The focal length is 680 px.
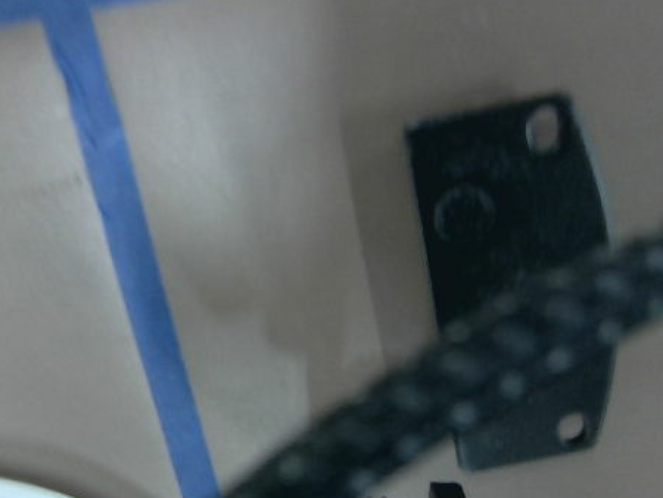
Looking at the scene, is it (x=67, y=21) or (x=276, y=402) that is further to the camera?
(x=276, y=402)

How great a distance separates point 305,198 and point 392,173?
20mm

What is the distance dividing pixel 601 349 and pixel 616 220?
0.100 feet

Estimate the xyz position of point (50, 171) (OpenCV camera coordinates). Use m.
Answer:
(-0.062, -0.017, 0.151)

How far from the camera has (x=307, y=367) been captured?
16.8 cm

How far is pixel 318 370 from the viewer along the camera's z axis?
16.9cm

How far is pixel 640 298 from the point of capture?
14.6 centimetres

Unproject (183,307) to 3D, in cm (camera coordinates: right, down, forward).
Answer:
(-3.5, 1.4, 16.2)

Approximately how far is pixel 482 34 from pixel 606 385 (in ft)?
0.283

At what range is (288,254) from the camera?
159mm

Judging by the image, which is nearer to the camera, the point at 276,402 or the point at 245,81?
the point at 245,81

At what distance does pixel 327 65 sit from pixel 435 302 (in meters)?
0.056

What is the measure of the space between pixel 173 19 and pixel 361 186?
0.173 feet

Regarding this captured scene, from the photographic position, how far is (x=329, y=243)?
0.159 metres

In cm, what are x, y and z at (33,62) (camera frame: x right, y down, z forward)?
(-6.2, -3.9, 14.4)

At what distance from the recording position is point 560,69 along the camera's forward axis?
0.149 metres

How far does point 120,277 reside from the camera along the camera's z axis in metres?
0.159

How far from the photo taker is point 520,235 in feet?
0.487

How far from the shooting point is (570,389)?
0.529 ft

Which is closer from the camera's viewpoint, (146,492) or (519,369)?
(519,369)

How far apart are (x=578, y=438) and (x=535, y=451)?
0.037ft
